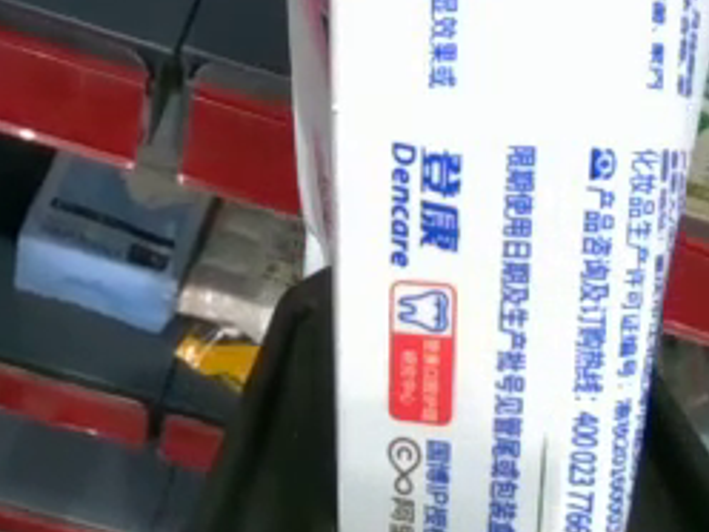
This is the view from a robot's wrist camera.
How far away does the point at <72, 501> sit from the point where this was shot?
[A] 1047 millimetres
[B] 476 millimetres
[A]
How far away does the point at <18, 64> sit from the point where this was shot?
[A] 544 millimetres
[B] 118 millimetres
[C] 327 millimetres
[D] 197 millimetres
[C]
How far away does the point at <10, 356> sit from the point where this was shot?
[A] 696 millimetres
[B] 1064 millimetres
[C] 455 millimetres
[A]
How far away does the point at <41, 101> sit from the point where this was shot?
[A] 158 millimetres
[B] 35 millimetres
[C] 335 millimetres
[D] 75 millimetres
[C]
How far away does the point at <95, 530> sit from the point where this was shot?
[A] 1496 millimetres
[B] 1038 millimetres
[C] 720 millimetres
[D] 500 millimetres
[B]
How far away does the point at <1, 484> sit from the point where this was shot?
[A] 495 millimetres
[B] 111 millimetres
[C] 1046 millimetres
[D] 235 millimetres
[C]
